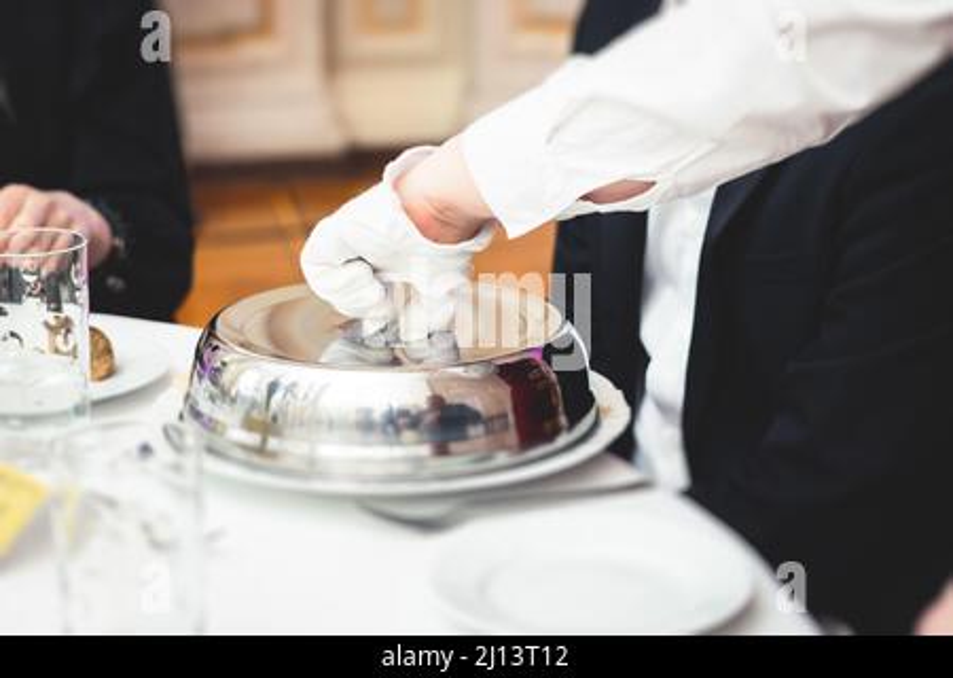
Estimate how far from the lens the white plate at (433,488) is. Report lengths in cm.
I'd say 124.9cm.
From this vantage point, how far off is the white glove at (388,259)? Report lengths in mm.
I'd say 1400mm.
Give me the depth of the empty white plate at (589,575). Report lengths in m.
Looks like 1.194m.
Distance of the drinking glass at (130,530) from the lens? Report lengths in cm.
Close to 114.4cm.
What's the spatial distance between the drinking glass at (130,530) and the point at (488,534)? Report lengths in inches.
Around 7.9in.
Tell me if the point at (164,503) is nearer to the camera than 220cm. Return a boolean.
True
